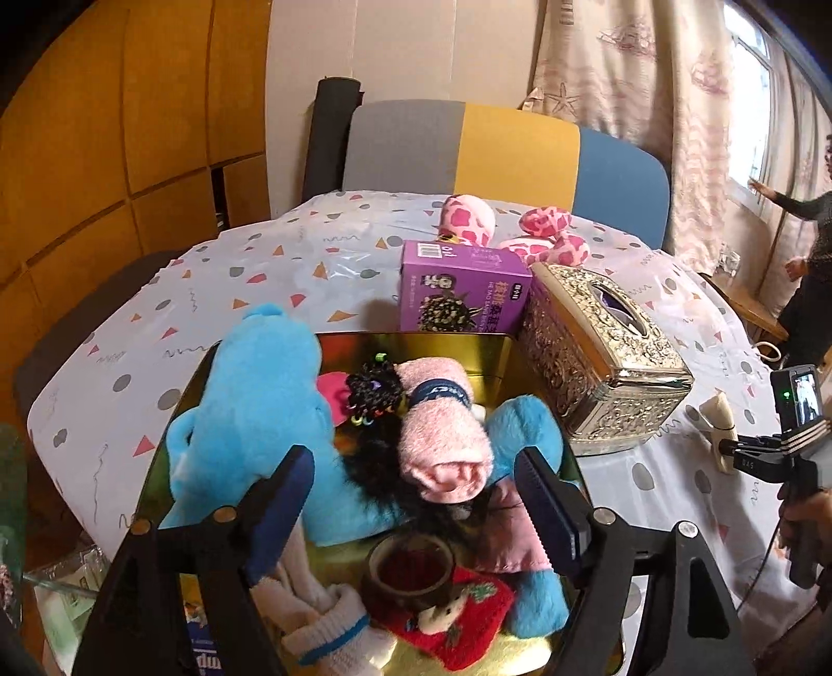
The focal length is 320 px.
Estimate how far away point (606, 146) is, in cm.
70.1
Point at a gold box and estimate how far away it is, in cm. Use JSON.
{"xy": [613, 374], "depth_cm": 18.1}
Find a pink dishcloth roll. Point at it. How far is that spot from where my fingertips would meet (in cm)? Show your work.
Where the fingertips would meet: pixel (412, 445), depth ≈ 13.1 cm
Pink dishcloth roll: pixel (446, 456), depth ≈ 15.0 cm
Forward = object depth - fingertip depth = 15.0 - 13.1 = 1.9 cm
Right of the fingertips ≈ 1.6 cm
Down from the fingertips ≈ 1.1 cm
Straight-line distance = sqrt(forward^2 + right^2 + down^2) = sqrt(1.9^2 + 1.6^2 + 1.1^2) = 2.7 cm
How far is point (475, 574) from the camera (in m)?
0.148
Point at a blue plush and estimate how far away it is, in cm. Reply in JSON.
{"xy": [261, 404], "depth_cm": 17.1}
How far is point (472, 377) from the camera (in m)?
0.300
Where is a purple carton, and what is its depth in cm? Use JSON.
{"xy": [455, 287], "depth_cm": 27.1}
